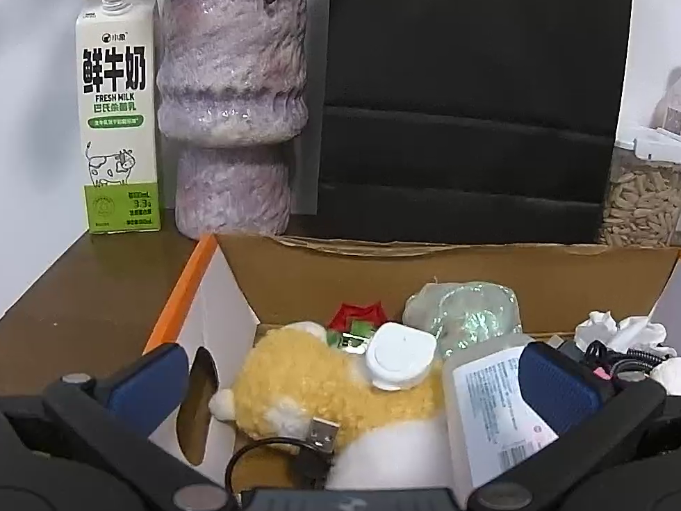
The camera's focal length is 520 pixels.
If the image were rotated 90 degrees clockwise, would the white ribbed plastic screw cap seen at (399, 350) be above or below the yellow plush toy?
below
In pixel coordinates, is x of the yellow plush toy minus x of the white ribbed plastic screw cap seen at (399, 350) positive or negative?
negative
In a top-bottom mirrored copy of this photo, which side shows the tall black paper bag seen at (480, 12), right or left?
right
